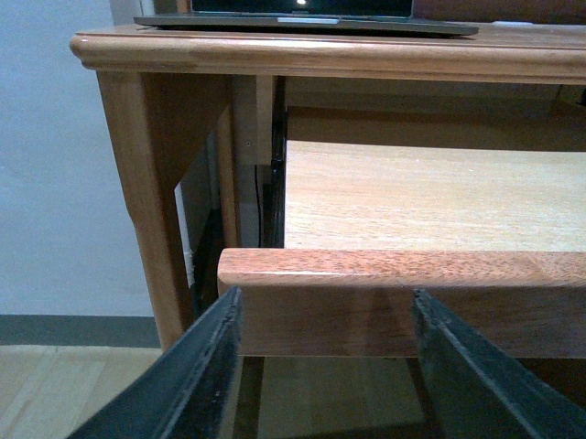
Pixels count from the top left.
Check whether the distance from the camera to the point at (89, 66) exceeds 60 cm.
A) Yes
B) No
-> B
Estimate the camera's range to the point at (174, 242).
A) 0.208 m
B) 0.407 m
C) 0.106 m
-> B
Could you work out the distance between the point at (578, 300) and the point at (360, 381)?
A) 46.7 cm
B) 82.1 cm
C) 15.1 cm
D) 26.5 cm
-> B
